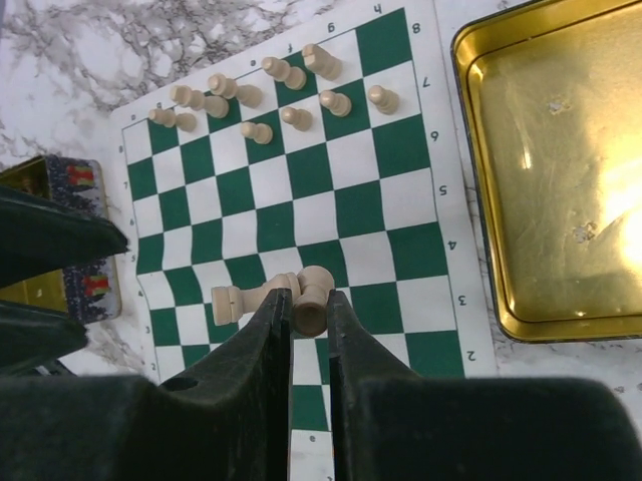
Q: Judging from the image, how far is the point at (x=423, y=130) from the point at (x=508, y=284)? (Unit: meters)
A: 0.114 meters
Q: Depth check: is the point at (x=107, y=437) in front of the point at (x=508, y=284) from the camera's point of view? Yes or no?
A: yes
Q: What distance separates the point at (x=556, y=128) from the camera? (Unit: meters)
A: 0.253 meters
